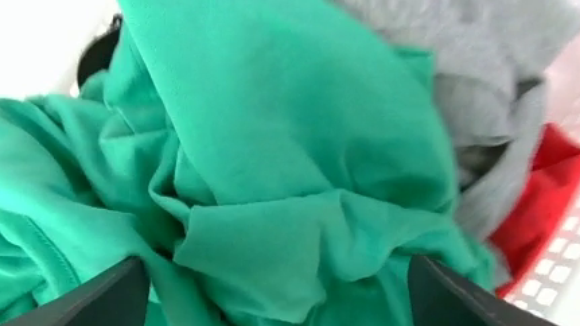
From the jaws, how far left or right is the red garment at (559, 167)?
11.9 centimetres right

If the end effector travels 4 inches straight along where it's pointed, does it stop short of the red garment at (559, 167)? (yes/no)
No

